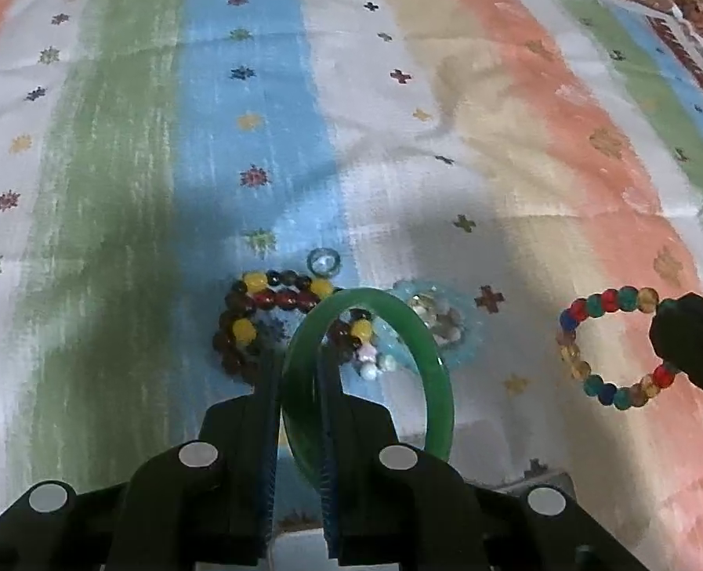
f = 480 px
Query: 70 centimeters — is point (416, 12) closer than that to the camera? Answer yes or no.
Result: Yes.
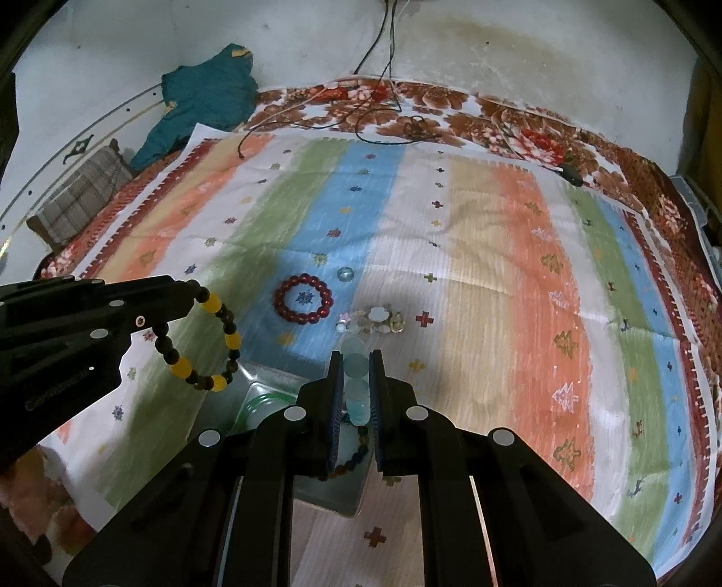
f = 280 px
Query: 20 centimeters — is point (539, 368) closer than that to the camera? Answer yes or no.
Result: No.
